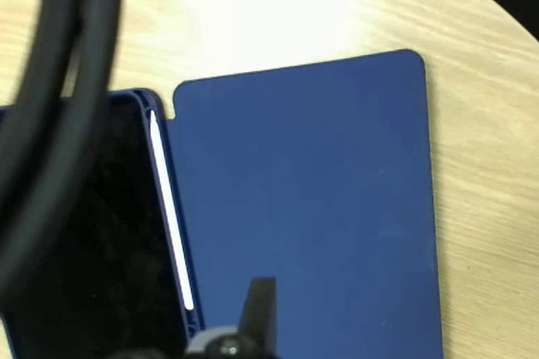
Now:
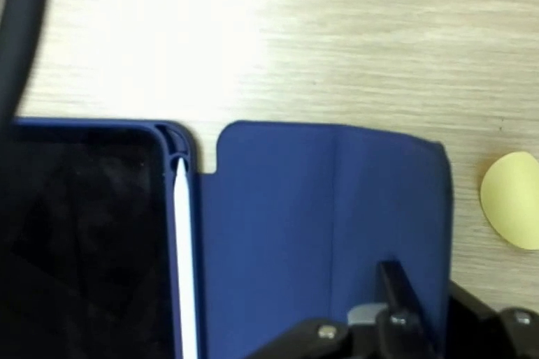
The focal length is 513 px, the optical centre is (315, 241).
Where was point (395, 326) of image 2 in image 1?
on the gripper
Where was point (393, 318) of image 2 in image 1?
on the gripper
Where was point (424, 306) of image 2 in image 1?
on the gripper
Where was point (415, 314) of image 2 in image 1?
on the gripper
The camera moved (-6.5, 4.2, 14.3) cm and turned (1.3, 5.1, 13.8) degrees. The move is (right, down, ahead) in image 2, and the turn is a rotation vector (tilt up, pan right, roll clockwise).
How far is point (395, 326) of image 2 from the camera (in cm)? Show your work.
In image 1: it moves with the camera, so can't triangulate
Estimated depth: about 12.3 cm
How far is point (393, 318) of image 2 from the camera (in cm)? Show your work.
In image 1: it moves with the camera, so can't triangulate
Estimated depth: about 12.7 cm
